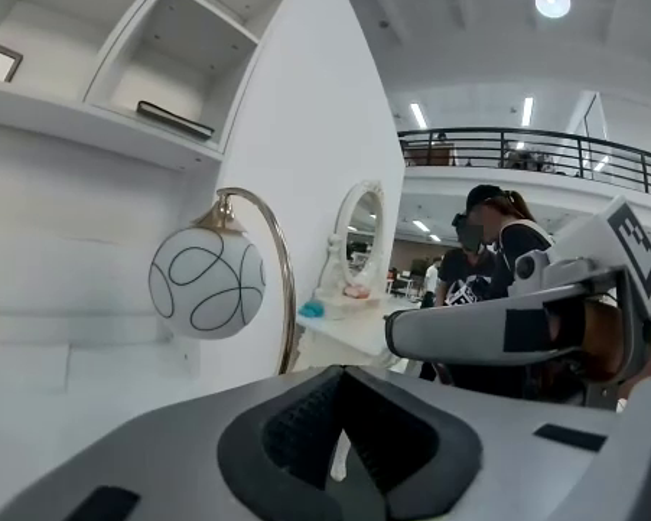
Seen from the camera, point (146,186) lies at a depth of 0.492 m.
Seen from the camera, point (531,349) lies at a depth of 0.063 m.
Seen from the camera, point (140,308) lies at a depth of 0.519 m.
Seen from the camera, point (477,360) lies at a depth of 0.074 m.
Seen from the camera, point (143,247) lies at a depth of 0.512 m.
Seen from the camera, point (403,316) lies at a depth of 0.094 m.
